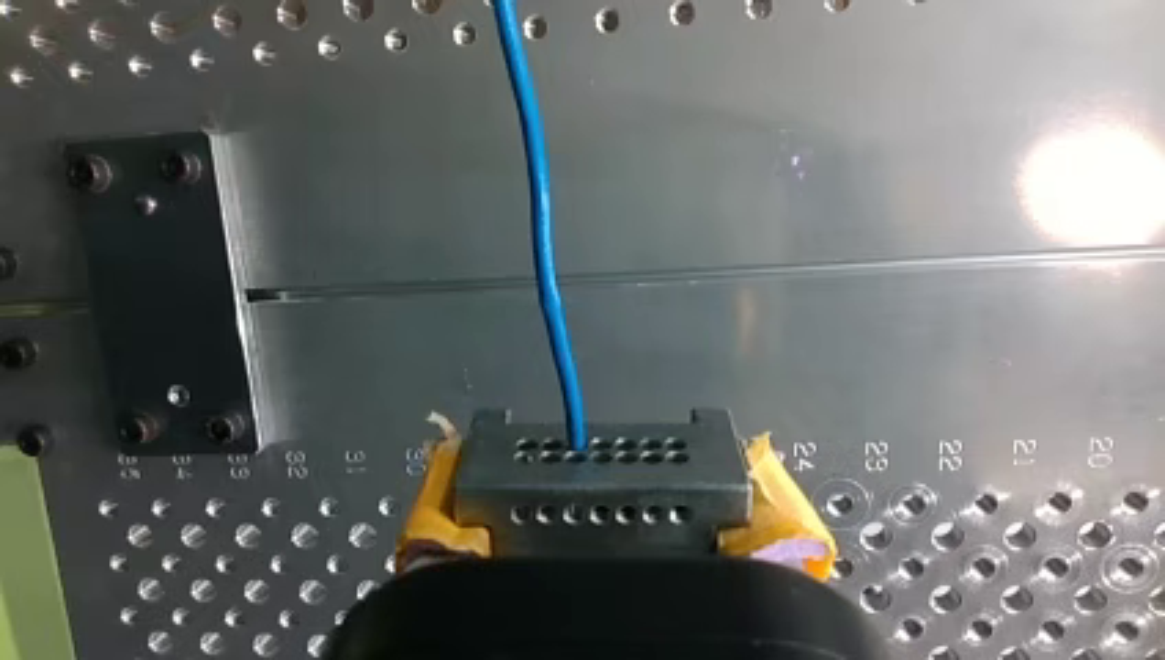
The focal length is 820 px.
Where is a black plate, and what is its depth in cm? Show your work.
Pixel: (166, 290)
Endpoints: (135, 138), (185, 452)
Size in pixels = sqrt((185 - 135)**2 + (452 - 138)**2) = 318 px
True size ~ 9.8 cm
Distance from the camera = focal length * true size / size in pixels = 820 * 9.8 / 318 = 25.3 cm
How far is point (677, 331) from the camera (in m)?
0.24
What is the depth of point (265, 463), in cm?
27.0
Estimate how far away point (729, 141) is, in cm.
22.7
